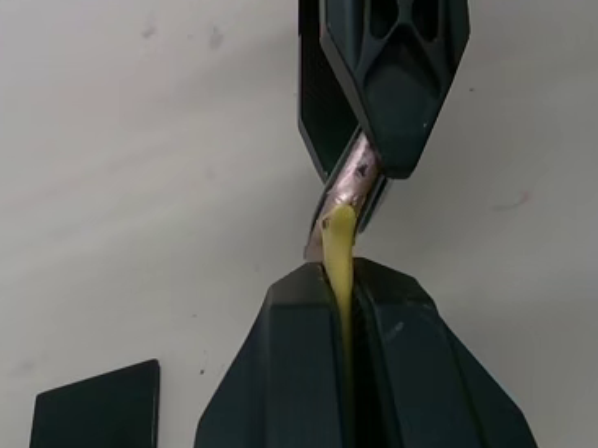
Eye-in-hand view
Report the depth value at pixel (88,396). The depth is 23.7 centimetres.
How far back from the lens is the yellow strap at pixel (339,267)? 9.0 centimetres, roughly.
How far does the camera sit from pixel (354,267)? 9.2 centimetres, roughly.
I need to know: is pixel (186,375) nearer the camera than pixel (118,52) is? yes
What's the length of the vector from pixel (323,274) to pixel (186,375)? About 15.1 centimetres apart.
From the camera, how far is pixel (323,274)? About 9.0 centimetres.
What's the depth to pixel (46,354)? 26.0 centimetres from the camera.
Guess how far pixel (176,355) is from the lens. Depth: 23.3 centimetres.
